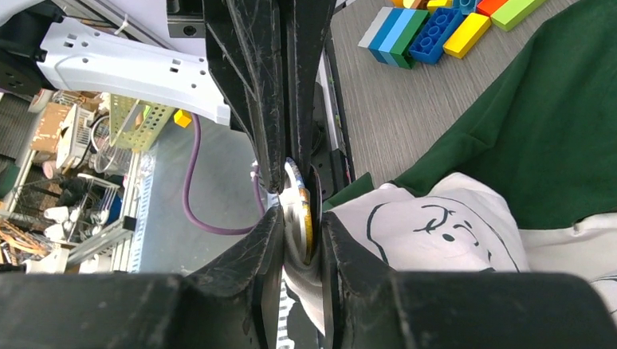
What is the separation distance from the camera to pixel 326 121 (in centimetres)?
49.4

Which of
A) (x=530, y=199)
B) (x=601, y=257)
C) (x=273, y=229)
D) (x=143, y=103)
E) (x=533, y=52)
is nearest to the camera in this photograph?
(x=273, y=229)

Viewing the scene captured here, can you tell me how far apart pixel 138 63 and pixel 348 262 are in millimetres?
364

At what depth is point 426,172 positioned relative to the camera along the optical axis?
0.333 m

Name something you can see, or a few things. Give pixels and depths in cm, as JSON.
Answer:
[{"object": "brooch", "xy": [297, 209], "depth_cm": 12.4}]

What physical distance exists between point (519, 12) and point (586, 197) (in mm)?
213

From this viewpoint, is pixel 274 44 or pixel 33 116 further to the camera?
pixel 33 116

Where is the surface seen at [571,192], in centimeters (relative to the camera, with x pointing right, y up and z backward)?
(21.5, -1.5, -27.8)

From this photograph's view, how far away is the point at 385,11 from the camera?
0.462 metres

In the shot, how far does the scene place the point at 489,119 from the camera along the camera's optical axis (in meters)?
0.337

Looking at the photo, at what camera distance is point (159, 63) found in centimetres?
36.9

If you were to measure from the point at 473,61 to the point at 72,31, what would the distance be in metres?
0.435

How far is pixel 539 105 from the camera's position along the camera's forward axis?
0.321m

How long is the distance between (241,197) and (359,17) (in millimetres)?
338

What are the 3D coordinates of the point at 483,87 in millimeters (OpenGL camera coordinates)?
(189, 94, -370)

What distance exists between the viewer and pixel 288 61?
0.130m

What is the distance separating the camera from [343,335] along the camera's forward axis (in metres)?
0.084

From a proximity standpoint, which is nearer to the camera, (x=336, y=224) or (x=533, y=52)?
(x=336, y=224)
